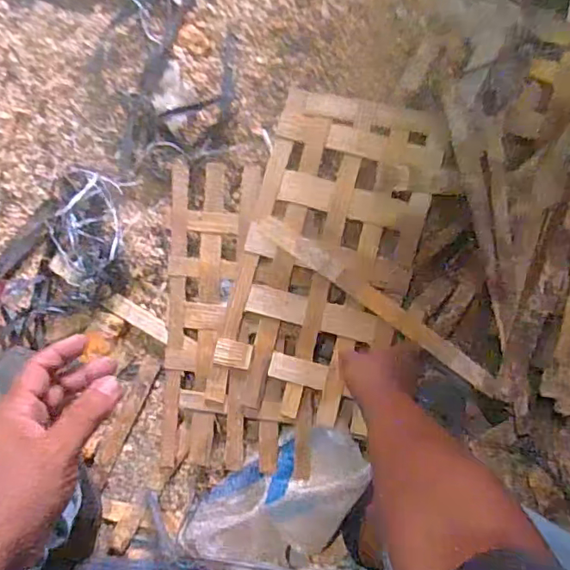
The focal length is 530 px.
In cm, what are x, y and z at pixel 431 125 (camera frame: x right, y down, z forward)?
(19.9, -21.7, 71.3)

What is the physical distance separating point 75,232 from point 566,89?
2.310ft

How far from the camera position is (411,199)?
72.7 centimetres

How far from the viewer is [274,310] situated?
2.449ft

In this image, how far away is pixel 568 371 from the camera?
71.7 centimetres

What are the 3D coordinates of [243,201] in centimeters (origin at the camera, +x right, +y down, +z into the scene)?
(-6.0, -12.0, 75.4)

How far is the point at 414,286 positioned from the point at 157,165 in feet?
1.350

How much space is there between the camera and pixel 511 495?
0.758m

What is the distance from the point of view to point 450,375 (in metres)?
0.751

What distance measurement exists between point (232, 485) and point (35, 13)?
75.2 cm

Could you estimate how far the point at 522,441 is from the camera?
74.9 centimetres

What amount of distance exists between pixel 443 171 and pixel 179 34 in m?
0.431

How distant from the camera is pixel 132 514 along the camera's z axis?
30.72 inches

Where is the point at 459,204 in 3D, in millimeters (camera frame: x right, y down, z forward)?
(241, -111, 725)

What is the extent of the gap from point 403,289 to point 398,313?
1.36 inches

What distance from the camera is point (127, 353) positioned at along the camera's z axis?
77.5cm

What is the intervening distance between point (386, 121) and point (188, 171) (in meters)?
0.290

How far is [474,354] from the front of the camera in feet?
2.428
